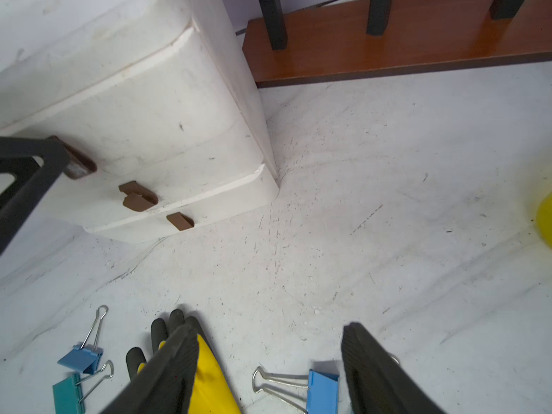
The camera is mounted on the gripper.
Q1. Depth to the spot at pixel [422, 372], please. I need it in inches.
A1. ~9.8in

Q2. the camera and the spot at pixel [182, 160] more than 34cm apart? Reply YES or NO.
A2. NO

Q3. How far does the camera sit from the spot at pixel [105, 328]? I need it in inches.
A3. ~13.8in

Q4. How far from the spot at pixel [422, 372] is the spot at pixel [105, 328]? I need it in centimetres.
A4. ~41.5cm

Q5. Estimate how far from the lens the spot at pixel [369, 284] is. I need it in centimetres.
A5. ~28.6cm

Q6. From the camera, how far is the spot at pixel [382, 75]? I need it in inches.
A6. ~14.4in

